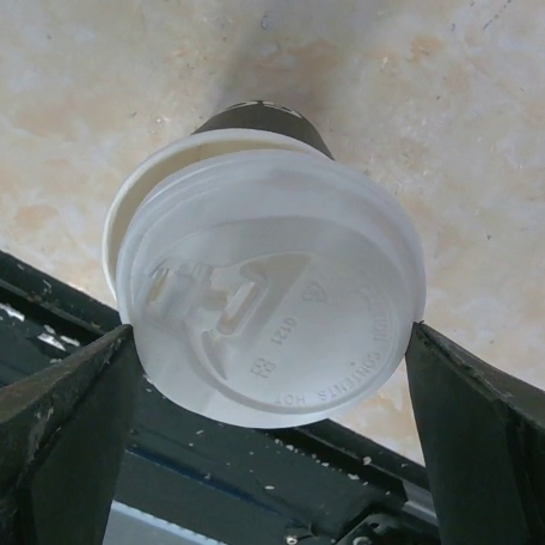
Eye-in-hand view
- the white dome lid grip opening: 93 mm
- estimated depth of the white dome lid: 134 mm
